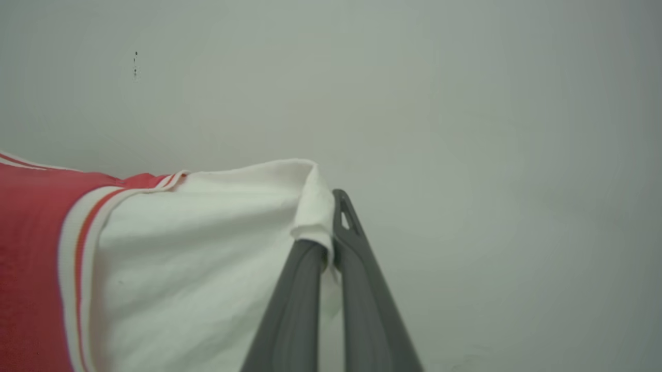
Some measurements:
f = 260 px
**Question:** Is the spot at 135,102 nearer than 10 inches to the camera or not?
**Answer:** Nope.

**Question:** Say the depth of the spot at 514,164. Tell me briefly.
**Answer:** It's about 14.7 inches away.

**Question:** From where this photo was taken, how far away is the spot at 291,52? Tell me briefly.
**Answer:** The depth is 14.0 inches.

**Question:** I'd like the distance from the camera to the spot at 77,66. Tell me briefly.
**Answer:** 14.4 inches from the camera.

